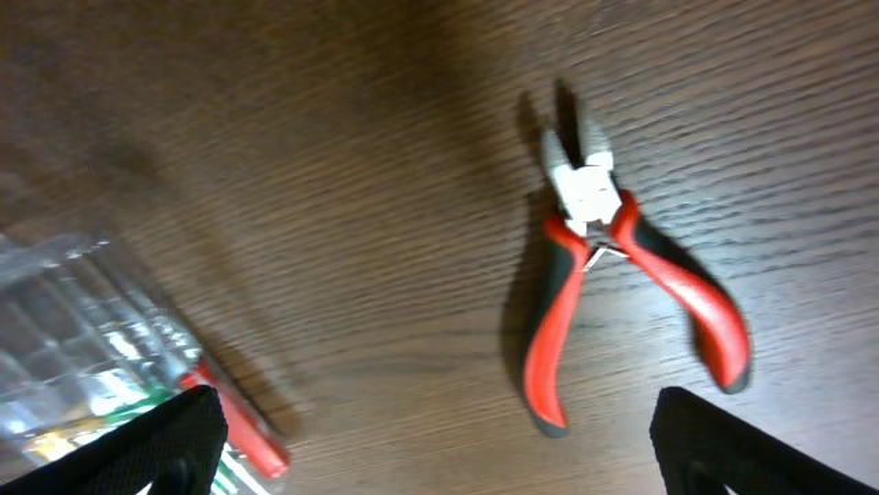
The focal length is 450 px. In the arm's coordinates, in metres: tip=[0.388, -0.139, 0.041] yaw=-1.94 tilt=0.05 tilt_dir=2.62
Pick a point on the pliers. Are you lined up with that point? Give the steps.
Pliers: at (599, 205)
Spot straight below the gripper: (437, 284)
Offset right in the picture ~ 0.043 m
Offset up in the picture ~ 0.030 m
Picture right, in the arm's axes = (cos(yaw), sin(yaw)) = (cos(-1.94), sin(-1.94)) = (-0.361, -0.933)
Picture up, in the arm's axes = (-sin(yaw), cos(yaw)) = (0.933, -0.361)
Move = offset right * picture right + offset up * picture up = 0.043 * (-0.361, -0.933) + 0.030 * (0.933, -0.361) = (0.012, -0.051) m
New position = tip + move = (0.388, -0.139) + (0.012, -0.051) = (0.400, -0.190) m
Length of the move = sqrt(0.012**2 + (-0.051)**2) = 0.052 m
Lined up (within 0.02 m)? 0.052 >= 0.02, so no
